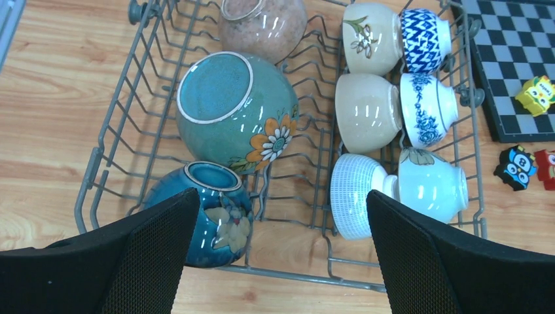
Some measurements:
breadth of the blue-floral white bowl at [429, 99]	3.0 inches
viewer distance to the blue-floral white bowl at [429, 99]	14.3 inches
